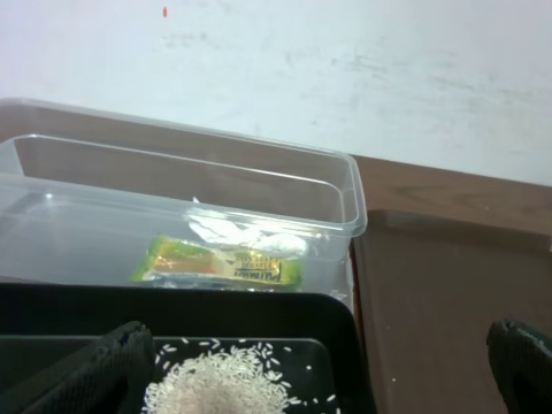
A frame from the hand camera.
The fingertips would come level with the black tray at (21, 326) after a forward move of 0.119 m.
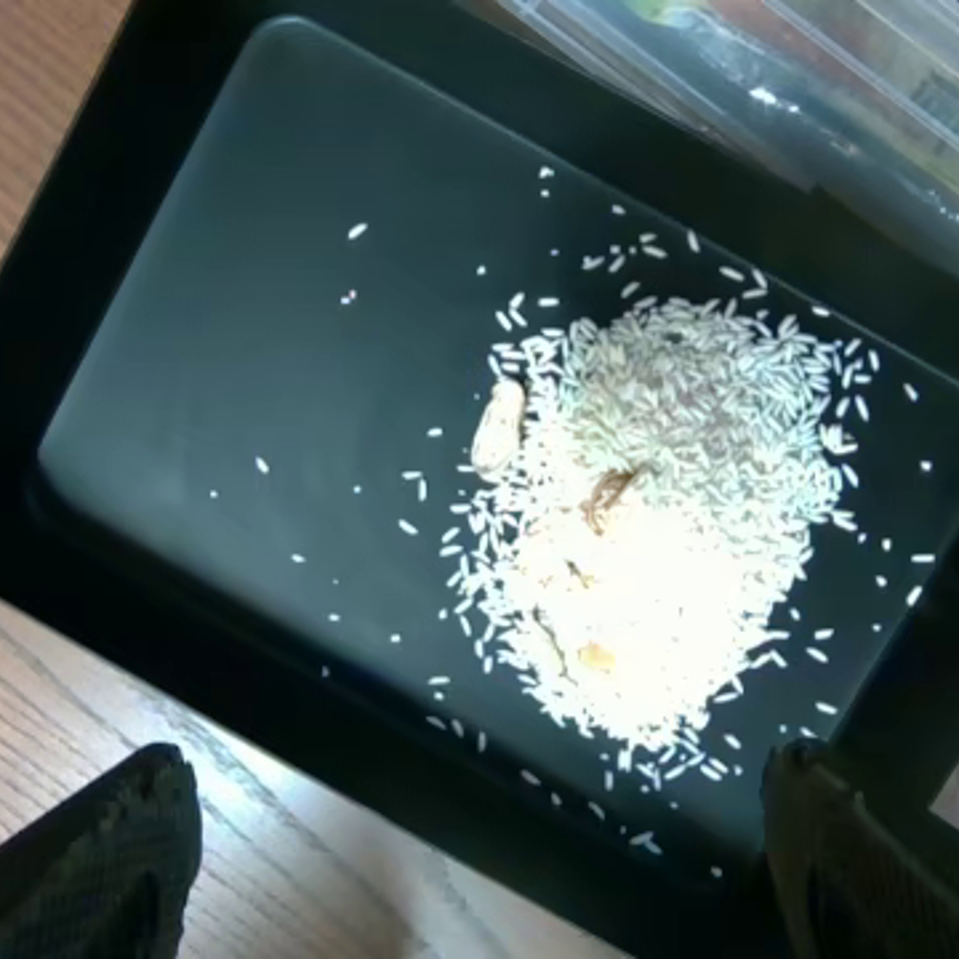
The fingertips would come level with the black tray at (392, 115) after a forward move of 0.198 m.
